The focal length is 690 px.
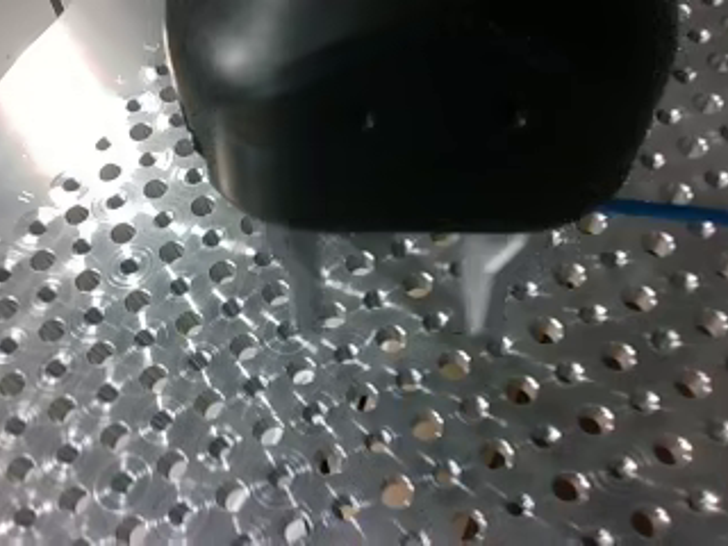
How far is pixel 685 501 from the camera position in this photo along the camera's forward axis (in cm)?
17.6

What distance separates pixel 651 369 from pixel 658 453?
0.023 metres

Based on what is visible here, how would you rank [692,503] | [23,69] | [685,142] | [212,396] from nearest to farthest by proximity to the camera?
[692,503] → [212,396] → [685,142] → [23,69]

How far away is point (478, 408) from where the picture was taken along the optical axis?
19.3 centimetres

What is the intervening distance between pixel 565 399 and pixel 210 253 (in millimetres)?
120

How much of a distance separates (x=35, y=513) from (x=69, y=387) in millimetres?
37

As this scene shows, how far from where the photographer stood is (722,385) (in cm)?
18.9

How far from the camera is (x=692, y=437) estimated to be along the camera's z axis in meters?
0.184

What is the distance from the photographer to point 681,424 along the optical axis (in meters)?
0.186

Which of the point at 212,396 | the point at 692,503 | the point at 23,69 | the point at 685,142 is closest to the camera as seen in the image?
the point at 692,503

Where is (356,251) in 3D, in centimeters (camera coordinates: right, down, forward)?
(-0.3, -0.7, 22.2)

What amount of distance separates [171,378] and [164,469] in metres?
0.027

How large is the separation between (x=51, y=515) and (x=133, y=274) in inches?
3.06

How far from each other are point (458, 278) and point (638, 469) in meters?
0.073

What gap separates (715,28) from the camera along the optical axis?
9.95 inches

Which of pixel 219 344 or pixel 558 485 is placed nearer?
pixel 558 485

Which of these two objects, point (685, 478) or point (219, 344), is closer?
point (685, 478)

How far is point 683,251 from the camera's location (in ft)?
0.691

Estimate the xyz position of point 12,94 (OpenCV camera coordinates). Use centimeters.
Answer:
(-14.0, -7.1, 27.5)

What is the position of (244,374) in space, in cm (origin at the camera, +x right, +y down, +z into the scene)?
(-3.6, 3.0, 20.5)

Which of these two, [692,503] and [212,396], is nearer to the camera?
[692,503]

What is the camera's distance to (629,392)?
19.1cm

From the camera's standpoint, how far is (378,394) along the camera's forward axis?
0.198 metres
